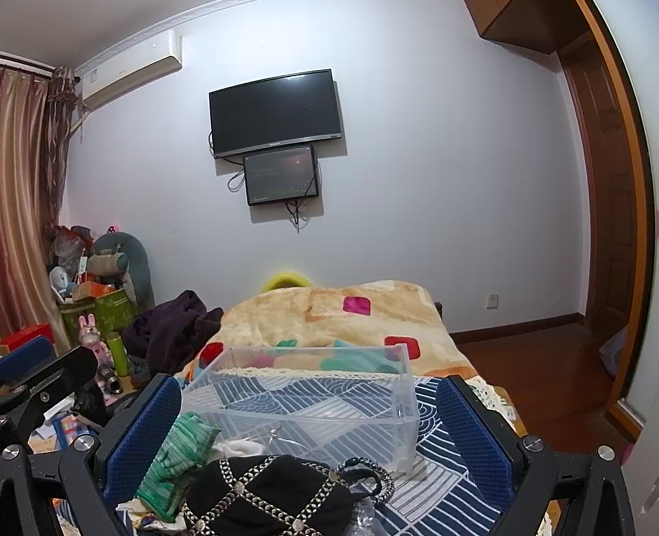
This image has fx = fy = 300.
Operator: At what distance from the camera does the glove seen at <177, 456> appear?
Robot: 0.20 meters
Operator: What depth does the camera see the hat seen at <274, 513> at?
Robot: 0.15 meters
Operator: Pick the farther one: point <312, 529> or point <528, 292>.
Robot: Point <528, 292>
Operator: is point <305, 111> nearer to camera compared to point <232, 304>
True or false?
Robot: True
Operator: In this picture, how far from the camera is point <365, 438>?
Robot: 0.24 meters
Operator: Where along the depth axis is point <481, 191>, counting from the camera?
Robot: 1.65 meters
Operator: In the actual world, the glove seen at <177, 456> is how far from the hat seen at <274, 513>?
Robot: 0.11 meters
